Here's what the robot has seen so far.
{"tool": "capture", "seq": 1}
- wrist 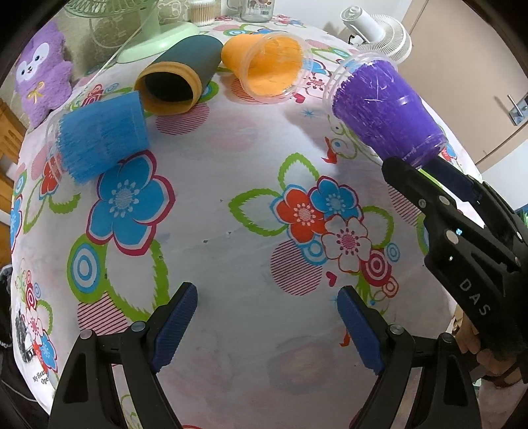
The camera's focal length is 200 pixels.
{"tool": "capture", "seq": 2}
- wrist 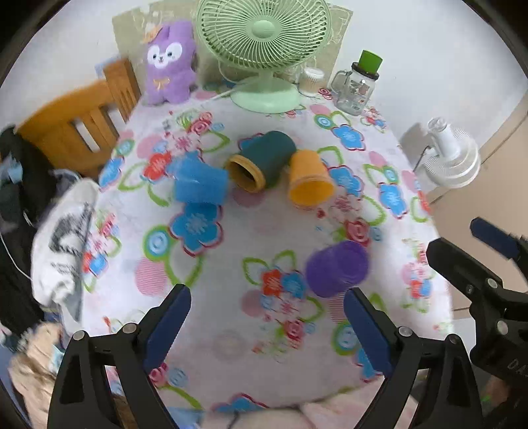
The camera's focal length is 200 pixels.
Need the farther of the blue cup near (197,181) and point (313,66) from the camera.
point (313,66)

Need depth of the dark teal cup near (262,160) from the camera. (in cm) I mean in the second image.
28.5 cm

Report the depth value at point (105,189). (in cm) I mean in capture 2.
29.7 cm

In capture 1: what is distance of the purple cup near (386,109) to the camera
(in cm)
9.2 cm

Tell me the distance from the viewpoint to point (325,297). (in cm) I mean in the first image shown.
12.8 cm

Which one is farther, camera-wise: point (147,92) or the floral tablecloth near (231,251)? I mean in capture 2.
point (147,92)

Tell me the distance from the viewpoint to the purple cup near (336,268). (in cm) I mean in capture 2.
20.9 cm

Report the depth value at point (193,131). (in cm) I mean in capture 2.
36.5 cm

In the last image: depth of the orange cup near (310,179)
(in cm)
25.9 cm

